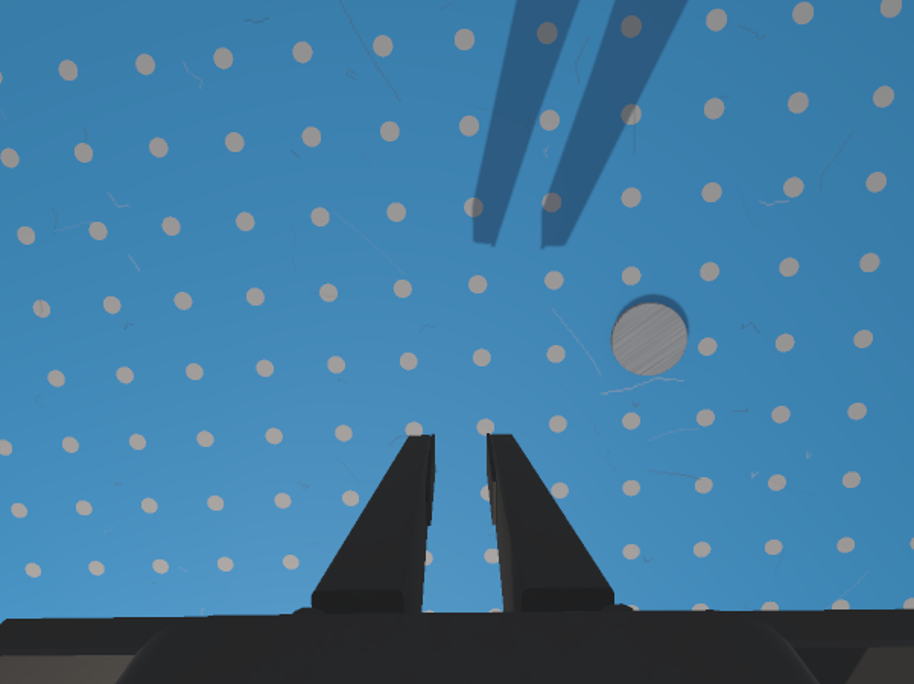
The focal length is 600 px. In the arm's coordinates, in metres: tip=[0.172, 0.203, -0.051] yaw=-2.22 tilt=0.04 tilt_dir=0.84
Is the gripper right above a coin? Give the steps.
Coin: at (648, 338)
Spot straight below the gripper: (465, 398)
Offset right in the image ≈ 0.054 m
Offset up in the image ≈ 0.018 m
Image right, in the arm's axes = (cos(yaw), sin(yaw)) = (cos(-2.22), sin(-2.22)) = (-0.605, -0.797)
Image up, in the arm's axes = (-sin(yaw), cos(yaw)) = (0.797, -0.605)
Move = offset right × image right + offset up × image up = 0.054 × (-0.605, -0.797) + 0.018 × (0.797, -0.605) = (-0.018, -0.054) m
New position = tip + move = (0.172, 0.203) + (-0.018, -0.054) = (0.154, 0.149) m
Distance to move = √((-0.018)² + (-0.054)²) = 0.057 m
Lined up (within 0.02 m)? 0.057 ≥ 0.02, so no
